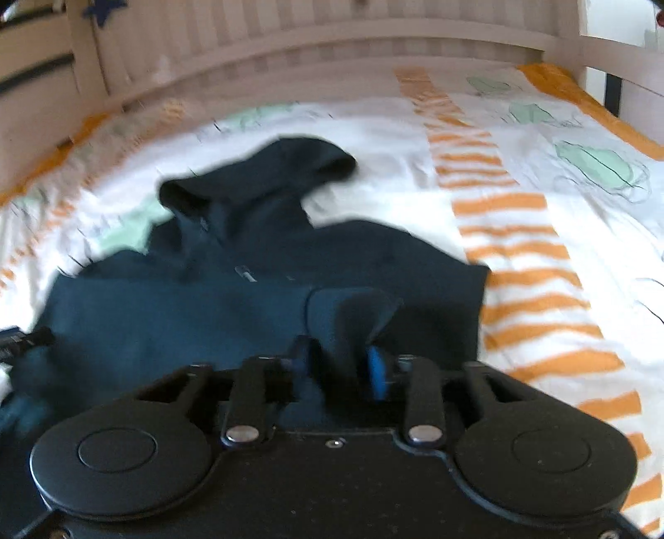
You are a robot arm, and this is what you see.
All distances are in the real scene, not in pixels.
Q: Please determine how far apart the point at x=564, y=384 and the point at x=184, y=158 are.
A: 59.6 cm
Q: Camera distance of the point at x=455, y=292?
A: 18.1 cm
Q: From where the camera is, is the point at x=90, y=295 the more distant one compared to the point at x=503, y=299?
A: yes
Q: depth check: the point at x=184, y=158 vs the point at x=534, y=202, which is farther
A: the point at x=184, y=158
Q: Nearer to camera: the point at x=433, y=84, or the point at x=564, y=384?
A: the point at x=564, y=384
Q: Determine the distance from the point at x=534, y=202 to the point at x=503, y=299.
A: 12.6 cm
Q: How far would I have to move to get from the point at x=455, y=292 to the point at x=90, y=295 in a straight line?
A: 30.3 cm
